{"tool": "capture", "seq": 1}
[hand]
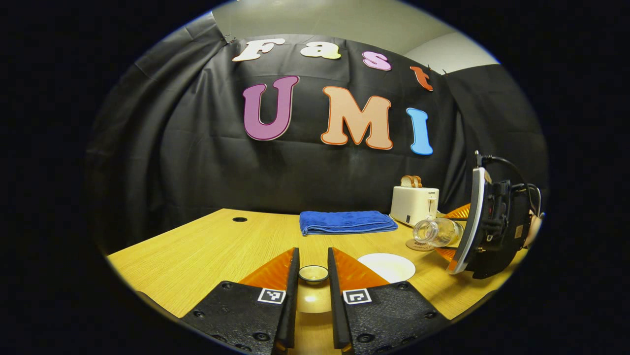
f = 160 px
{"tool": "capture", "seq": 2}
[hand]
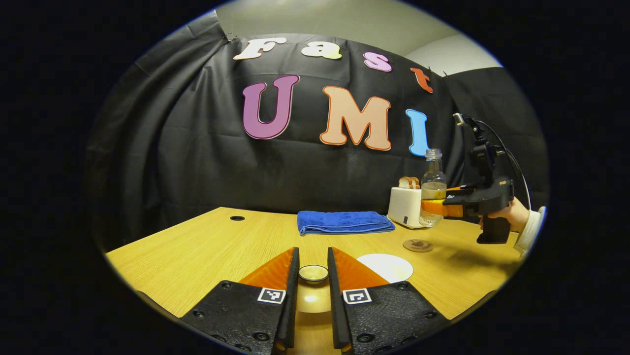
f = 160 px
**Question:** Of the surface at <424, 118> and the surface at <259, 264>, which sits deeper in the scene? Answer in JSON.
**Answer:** {"answer": "surface at <424, 118>"}

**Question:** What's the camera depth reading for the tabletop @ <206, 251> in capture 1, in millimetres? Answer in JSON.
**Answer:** {"answer_mm": 227}

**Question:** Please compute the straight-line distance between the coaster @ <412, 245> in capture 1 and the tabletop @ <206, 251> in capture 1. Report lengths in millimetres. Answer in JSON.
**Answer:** {"answer_mm": 464}

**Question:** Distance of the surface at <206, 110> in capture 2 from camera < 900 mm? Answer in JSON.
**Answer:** {"answer": true}

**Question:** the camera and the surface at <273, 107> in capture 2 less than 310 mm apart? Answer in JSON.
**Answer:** {"answer": false}

